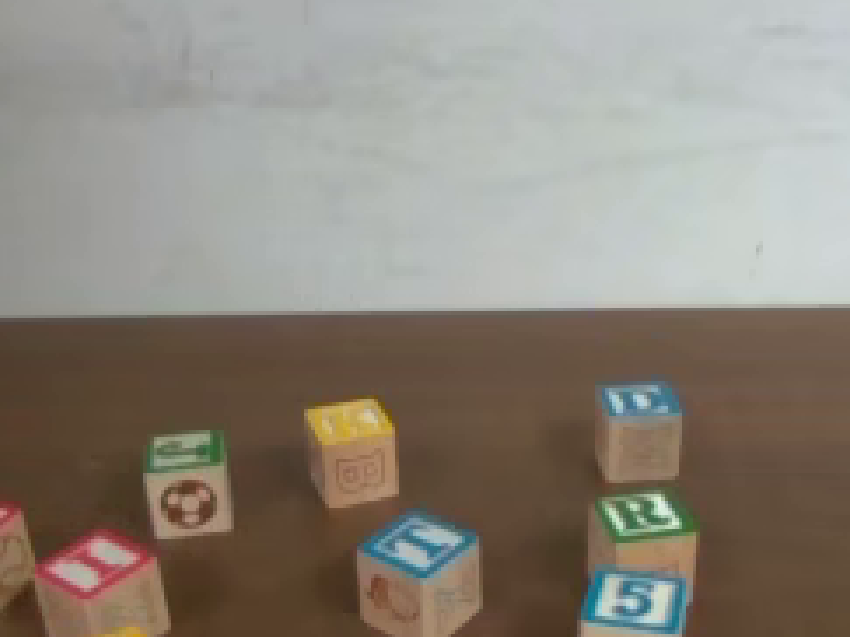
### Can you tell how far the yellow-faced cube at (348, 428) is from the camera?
17.6 in.

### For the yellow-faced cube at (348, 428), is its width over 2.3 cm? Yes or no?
Yes.

